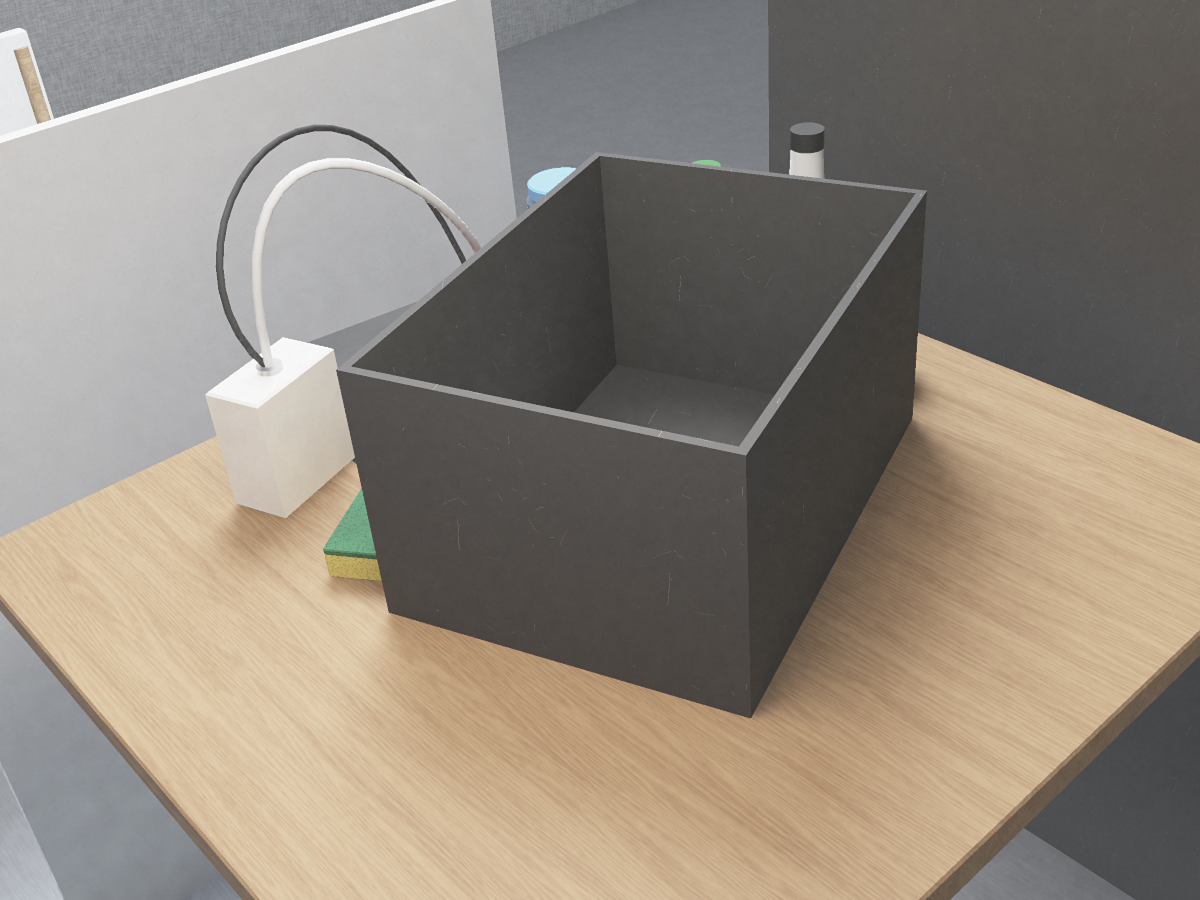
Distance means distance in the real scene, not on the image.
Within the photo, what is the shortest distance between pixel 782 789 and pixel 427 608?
307 millimetres

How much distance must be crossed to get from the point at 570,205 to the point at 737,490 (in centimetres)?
43.9

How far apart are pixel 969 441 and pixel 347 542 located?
54.0cm

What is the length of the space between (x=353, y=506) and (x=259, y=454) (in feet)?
0.300

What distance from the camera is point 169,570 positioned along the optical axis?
1.118 meters

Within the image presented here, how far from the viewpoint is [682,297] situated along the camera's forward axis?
125.1cm

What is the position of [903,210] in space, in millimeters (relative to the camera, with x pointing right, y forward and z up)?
(248, 1105, 196)

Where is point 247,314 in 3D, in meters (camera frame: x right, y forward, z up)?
(-0.415, 1.594, 0.160)

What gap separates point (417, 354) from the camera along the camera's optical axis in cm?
100.3

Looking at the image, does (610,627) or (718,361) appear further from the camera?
(718,361)

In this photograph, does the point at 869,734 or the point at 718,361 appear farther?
the point at 718,361

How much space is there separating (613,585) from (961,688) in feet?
0.830

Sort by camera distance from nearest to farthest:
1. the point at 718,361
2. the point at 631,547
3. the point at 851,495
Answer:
the point at 631,547, the point at 851,495, the point at 718,361

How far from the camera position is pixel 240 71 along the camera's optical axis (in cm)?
147.2

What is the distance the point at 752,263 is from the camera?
1.197 metres

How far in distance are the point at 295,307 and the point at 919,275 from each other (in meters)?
0.811

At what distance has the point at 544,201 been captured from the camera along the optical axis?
1.135 meters

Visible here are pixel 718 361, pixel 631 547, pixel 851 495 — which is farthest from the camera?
pixel 718 361

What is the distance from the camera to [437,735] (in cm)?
94.0

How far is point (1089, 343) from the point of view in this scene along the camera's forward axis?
1448 mm

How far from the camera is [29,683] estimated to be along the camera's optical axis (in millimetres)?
1586

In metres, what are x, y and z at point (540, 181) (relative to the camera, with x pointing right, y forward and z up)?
(-0.063, 1.429, 0.283)

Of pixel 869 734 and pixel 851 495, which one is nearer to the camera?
pixel 869 734
